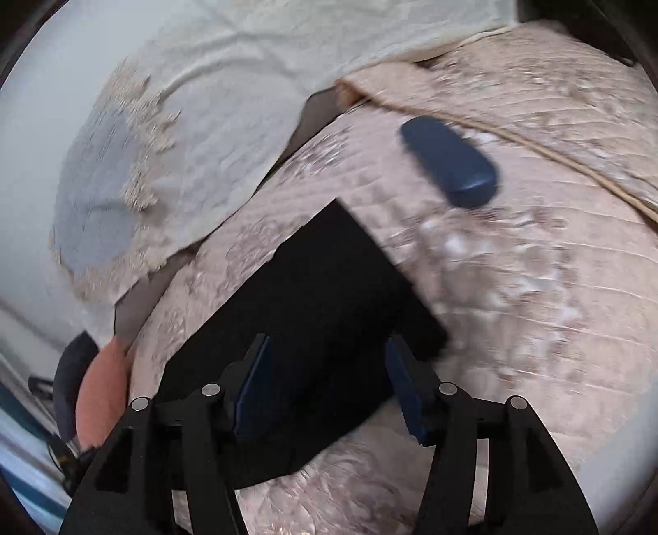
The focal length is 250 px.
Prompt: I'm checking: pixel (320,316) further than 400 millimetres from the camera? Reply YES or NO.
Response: NO

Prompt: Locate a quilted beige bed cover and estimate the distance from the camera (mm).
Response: (514,288), 122 millimetres

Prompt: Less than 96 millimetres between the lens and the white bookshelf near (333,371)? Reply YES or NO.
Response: white bookshelf not found

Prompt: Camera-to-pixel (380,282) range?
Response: about 185 millimetres

